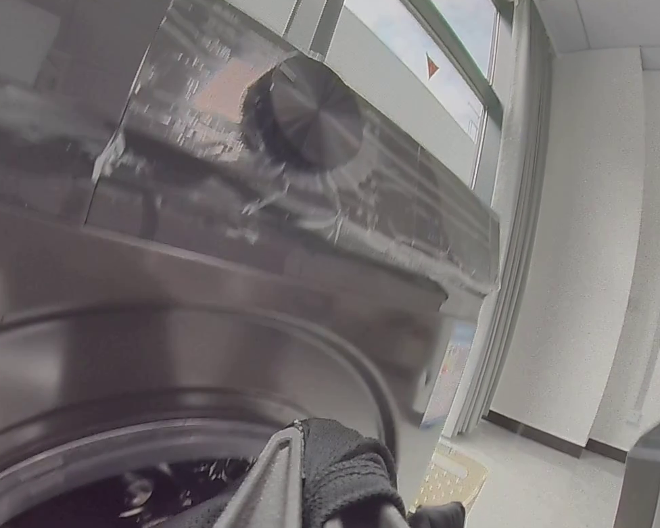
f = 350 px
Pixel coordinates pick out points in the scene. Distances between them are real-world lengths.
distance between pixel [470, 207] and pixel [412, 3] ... 140 centimetres
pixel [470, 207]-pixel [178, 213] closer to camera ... pixel [178, 213]
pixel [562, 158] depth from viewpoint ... 203 centimetres
